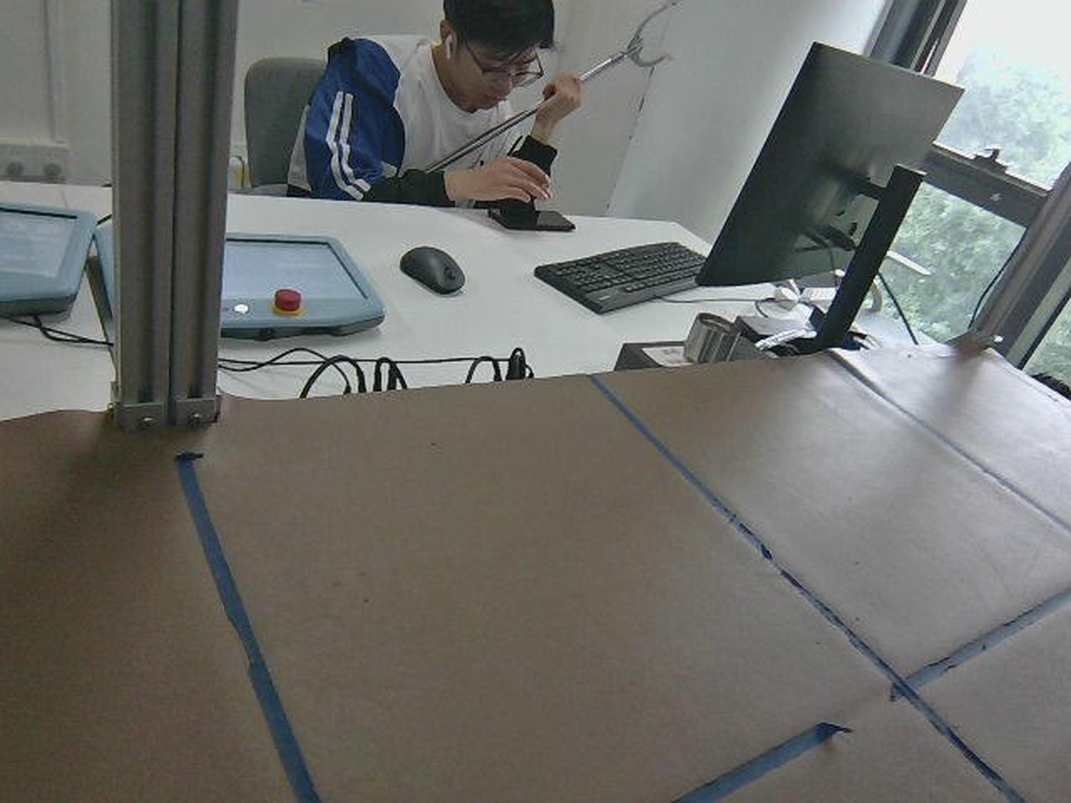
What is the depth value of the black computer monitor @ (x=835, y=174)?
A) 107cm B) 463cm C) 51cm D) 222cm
A
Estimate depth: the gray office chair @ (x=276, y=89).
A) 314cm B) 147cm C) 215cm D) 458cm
B
